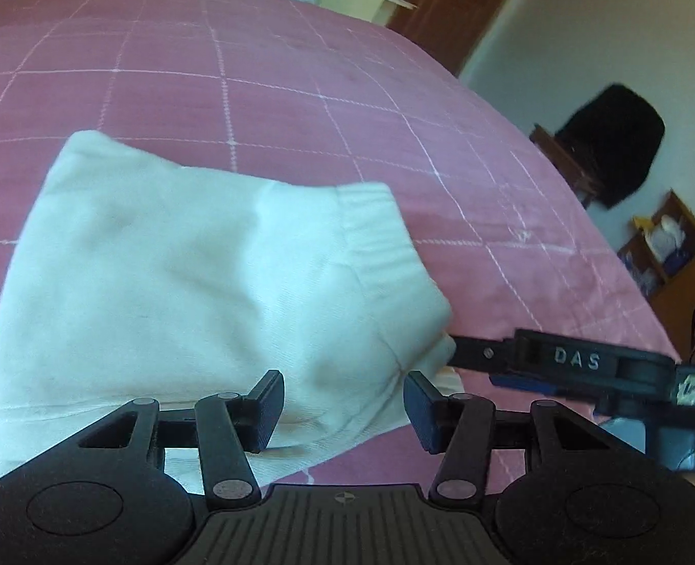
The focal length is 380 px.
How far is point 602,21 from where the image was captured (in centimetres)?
159.1

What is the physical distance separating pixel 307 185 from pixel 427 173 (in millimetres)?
212

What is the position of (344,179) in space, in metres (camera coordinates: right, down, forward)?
(-0.004, -0.118, 0.431)

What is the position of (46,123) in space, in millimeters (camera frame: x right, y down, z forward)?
(-319, -170, 286)

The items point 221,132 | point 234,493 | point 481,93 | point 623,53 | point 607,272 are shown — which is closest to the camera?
point 234,493

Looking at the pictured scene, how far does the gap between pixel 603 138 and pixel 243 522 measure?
7.473 feet

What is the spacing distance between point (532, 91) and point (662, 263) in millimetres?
1431

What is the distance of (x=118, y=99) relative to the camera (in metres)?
0.35

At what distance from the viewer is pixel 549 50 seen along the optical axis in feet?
6.49

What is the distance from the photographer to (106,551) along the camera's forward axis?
0.04 m

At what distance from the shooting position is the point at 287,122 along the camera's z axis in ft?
1.49

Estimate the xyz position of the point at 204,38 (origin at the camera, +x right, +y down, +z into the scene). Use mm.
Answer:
(-247, -426, 534)

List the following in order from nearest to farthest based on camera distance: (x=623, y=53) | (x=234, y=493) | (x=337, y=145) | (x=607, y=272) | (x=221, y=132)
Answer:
(x=234, y=493), (x=221, y=132), (x=337, y=145), (x=607, y=272), (x=623, y=53)

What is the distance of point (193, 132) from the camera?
37.2 cm

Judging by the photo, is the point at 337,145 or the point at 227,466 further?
the point at 337,145

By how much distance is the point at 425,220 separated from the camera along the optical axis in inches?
17.74

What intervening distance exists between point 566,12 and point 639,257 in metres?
1.70

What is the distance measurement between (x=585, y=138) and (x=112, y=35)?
7.065ft

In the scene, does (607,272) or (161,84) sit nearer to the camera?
(161,84)

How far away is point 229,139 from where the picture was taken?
0.39 metres

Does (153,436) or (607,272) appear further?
(607,272)

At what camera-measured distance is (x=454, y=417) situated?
0.333 feet

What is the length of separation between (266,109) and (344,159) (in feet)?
0.41
